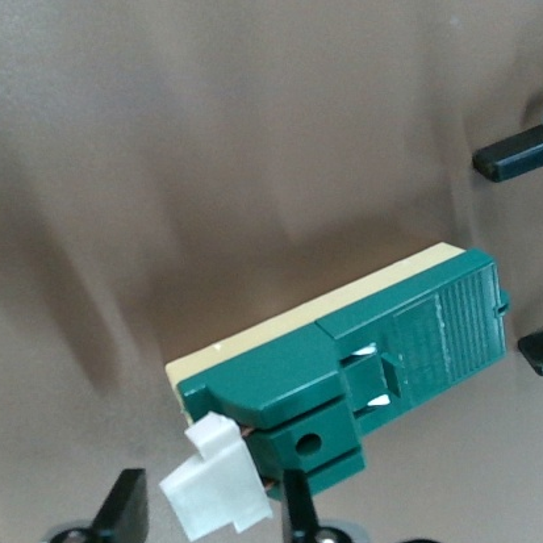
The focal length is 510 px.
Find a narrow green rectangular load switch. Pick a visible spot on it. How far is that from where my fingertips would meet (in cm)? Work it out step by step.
Where the fingertips would meet: pixel (210, 502), depth: about 16.4 cm
Narrow green rectangular load switch: pixel (324, 374), depth: about 15.2 cm
Forward = object depth - fingertip depth = 15.2 - 16.4 = -1.2 cm
Right of the fingertips: about 3.5 cm
Down from the fingertips: about -4.3 cm
Straight-line distance = sqrt(forward^2 + right^2 + down^2) = sqrt((-1.2)^2 + 3.5^2 + (-4.3)^2) = 5.7 cm
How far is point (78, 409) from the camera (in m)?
0.174
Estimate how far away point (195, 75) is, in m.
0.151
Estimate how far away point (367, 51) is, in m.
0.164
